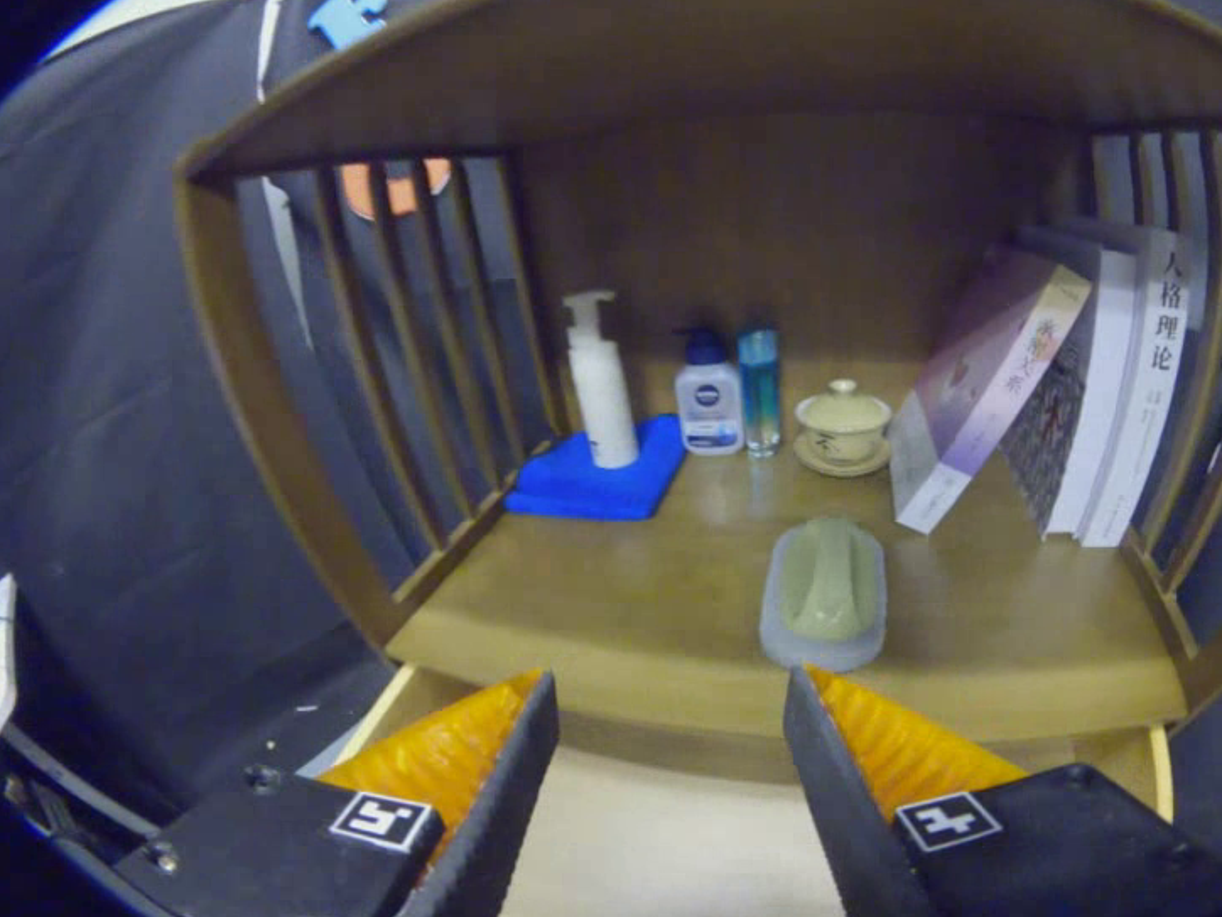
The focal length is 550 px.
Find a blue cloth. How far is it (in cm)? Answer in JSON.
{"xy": [564, 490], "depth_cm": 46.5}
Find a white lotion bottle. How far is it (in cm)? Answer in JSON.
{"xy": [594, 355], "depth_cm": 46.1}
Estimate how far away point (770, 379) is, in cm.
47.2
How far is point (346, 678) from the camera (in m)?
1.087
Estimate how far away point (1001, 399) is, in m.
0.310
